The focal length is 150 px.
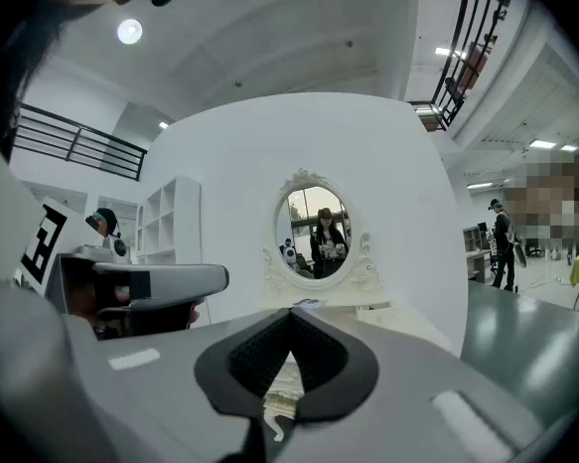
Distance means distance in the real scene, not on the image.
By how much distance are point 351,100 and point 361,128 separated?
0.992 feet

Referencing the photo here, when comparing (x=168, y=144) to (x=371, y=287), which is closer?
(x=371, y=287)

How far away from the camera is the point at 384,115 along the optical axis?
0.763 meters

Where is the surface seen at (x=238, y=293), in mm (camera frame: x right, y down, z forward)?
(-366, 446, 1004)

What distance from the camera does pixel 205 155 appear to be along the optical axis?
1.311 metres

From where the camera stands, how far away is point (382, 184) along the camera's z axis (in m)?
0.733

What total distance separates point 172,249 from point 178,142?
160.0cm

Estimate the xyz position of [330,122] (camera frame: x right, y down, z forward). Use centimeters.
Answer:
(27.4, -74.3, 87.5)

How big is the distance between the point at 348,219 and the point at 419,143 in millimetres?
697

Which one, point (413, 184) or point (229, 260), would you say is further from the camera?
point (229, 260)

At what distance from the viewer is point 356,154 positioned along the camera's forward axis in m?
0.796

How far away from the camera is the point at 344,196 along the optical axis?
78.4 centimetres

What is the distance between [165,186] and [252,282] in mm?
1197

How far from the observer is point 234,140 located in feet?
3.851

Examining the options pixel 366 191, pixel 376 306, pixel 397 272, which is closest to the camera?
pixel 376 306

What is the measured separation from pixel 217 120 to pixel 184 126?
805mm

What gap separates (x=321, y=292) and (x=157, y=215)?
166.1 centimetres

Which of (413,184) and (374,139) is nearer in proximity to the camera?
(413,184)

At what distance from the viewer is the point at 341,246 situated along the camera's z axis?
80.1 cm

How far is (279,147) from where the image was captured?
983mm

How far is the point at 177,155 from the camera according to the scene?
5.042ft

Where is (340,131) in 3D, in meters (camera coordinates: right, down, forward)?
(0.326, -0.651, 0.844)

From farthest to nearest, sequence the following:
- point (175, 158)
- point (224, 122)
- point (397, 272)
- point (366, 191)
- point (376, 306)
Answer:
point (175, 158), point (224, 122), point (366, 191), point (397, 272), point (376, 306)
